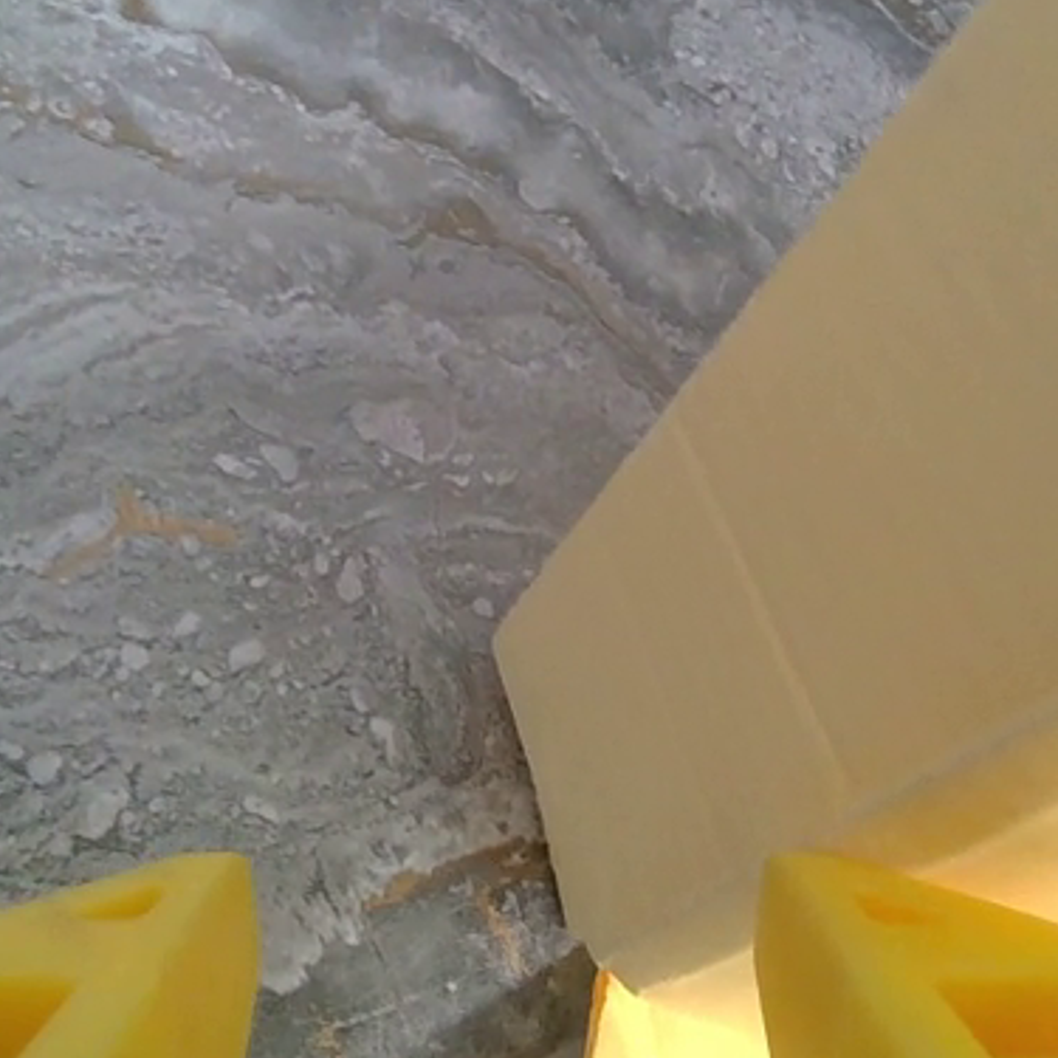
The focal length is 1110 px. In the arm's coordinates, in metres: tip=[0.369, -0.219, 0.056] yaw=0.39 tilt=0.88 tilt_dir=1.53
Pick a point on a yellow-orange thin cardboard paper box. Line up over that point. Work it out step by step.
Yellow-orange thin cardboard paper box: pixel (974, 582)
Where the gripper would land: (351, 903)
Error right in the image ≈ 0.015 m
Error up in the image ≈ 0.022 m
Image right, in the arm's axes = (cos(yaw), sin(yaw)) = (cos(0.39), sin(0.39)) = (0.925, 0.380)
Image up, in the arm's axes = (-sin(yaw), cos(yaw)) = (-0.380, 0.925)
Move = error right × image right + error up × image up = 0.015 × (0.925, 0.380) + 0.022 × (-0.380, 0.925) = (0.006, 0.026) m
Goal = tip + move = (0.369, -0.219) + (0.006, 0.026) = (0.375, -0.193) m
Distance to move = √(0.006² + 0.026²) = 0.027 m
Already lined up (within 0.02 m)? 0.027 ≥ 0.02, so no
